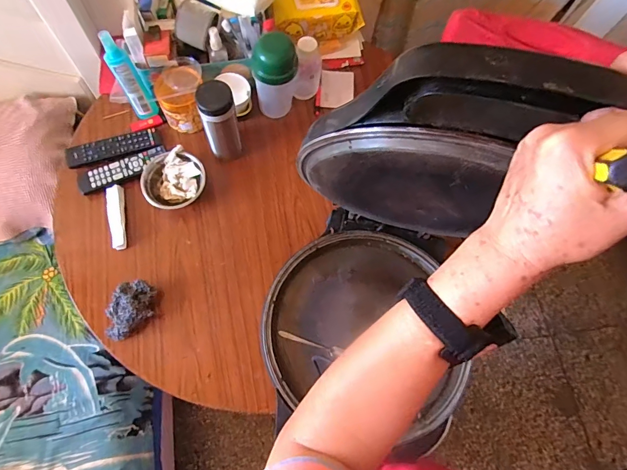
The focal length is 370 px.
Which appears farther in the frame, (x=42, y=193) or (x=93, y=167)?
(x=42, y=193)

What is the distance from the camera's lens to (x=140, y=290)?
628mm

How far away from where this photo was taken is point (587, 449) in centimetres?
133.2

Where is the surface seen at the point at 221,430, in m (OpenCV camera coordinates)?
(-0.323, 0.677, 1.260)

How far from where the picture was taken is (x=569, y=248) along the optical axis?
0.259m

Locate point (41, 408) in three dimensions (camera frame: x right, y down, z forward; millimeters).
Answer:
(-630, 403, 801)

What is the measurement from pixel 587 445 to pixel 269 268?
1332 mm

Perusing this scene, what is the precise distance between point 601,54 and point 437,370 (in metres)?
0.870

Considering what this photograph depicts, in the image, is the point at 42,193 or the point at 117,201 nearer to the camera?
the point at 117,201

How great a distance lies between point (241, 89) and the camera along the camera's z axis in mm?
754

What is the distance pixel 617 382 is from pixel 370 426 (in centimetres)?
155.1

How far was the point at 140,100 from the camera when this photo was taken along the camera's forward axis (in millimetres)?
727

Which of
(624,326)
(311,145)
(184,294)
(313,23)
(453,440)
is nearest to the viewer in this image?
(311,145)

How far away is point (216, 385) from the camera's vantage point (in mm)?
631

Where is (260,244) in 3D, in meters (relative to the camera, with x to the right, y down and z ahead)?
(-0.107, 0.019, 0.722)

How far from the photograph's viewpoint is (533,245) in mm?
268

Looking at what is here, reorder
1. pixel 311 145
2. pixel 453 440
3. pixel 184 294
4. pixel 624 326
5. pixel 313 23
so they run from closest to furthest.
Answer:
1. pixel 311 145
2. pixel 184 294
3. pixel 313 23
4. pixel 453 440
5. pixel 624 326

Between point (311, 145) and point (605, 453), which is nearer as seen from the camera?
point (311, 145)

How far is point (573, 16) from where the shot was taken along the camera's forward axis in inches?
50.02

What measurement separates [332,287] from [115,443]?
652 millimetres

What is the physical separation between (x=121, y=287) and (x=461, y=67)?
60.1 centimetres

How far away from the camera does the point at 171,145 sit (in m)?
0.761

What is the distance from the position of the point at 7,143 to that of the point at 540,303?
1.787 meters
